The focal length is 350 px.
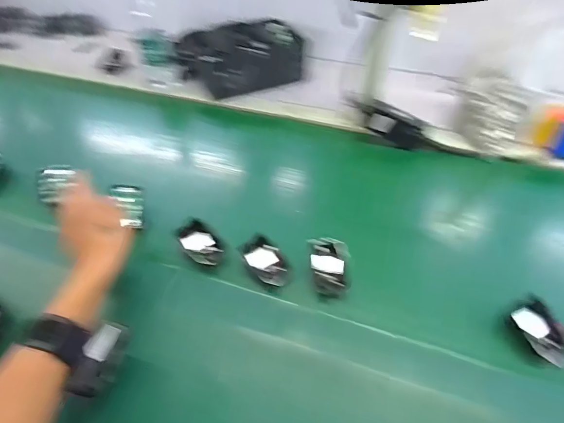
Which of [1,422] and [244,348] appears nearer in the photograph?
[1,422]

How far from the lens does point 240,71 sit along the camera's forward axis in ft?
2.500

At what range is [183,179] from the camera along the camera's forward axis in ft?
2.000

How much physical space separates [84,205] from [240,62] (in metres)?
0.480

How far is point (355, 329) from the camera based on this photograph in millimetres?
515

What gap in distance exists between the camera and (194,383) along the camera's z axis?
0.440m

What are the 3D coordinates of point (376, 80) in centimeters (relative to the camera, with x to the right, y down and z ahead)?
(17.3, -24.0, 65.3)

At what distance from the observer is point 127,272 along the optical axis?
0.482m

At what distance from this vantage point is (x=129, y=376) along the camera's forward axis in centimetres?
38.7

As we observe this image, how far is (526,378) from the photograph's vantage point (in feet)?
1.330

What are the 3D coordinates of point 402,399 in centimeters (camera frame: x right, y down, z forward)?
(15.9, 24.7, 46.7)

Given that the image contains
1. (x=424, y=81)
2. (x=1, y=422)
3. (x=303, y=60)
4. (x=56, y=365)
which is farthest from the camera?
(x=424, y=81)

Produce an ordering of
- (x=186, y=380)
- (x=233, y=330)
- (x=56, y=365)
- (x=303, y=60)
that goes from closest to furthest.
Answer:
1. (x=56, y=365)
2. (x=186, y=380)
3. (x=233, y=330)
4. (x=303, y=60)

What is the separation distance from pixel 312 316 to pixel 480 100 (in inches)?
18.97

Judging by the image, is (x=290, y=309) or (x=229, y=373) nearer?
(x=229, y=373)

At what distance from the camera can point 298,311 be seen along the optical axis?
0.524 meters

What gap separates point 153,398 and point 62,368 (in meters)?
0.111

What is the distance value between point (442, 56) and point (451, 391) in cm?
87.3

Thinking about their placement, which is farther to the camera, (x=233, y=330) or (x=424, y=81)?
(x=424, y=81)

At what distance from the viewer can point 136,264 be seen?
496 millimetres

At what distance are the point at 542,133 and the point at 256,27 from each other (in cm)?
65.9

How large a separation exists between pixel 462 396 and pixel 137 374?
0.388 m

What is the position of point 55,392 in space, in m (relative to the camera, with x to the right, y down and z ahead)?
(-0.211, 0.168, 0.330)
